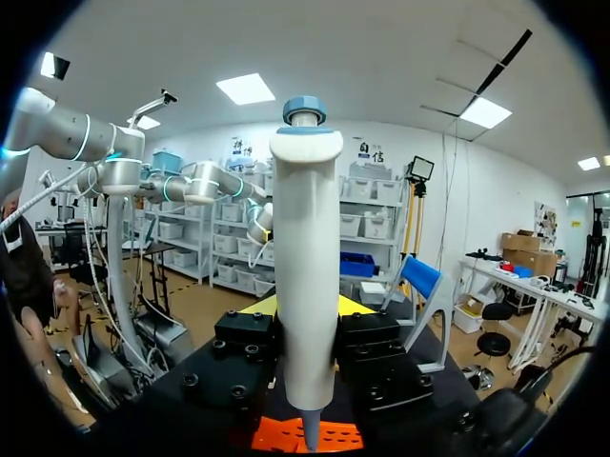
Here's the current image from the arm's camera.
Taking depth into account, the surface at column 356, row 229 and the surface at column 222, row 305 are 1.76 m apart.
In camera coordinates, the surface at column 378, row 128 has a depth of 2.60 m.
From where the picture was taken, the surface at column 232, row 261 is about 2.78 m away.
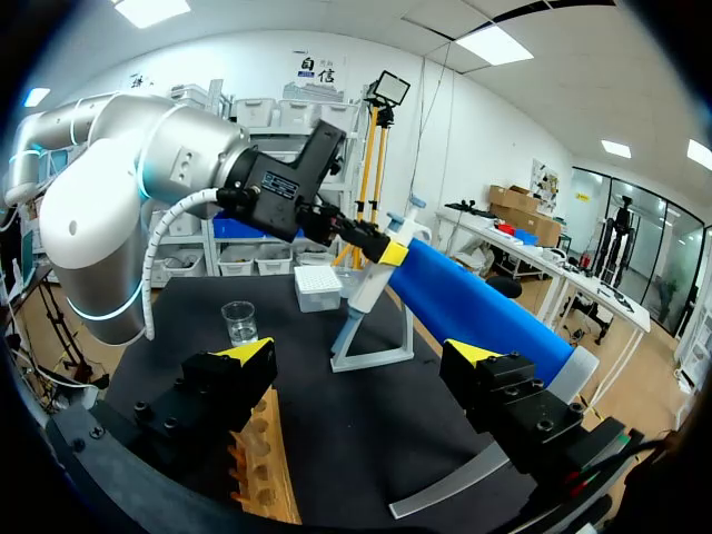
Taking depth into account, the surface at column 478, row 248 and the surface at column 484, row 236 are 0.96 m apart.
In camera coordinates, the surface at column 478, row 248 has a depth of 2.67 m.
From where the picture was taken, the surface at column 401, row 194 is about 2.50 m away.
